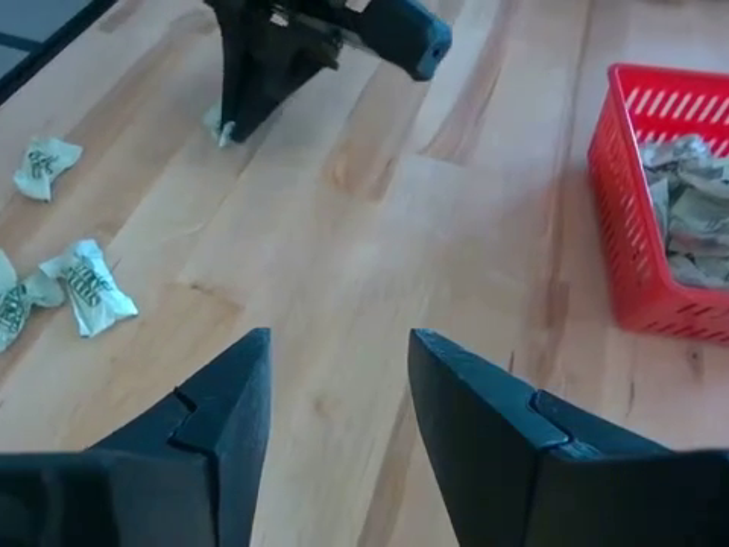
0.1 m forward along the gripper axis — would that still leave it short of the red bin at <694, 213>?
yes
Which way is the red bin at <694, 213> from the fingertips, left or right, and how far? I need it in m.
right 0.184 m
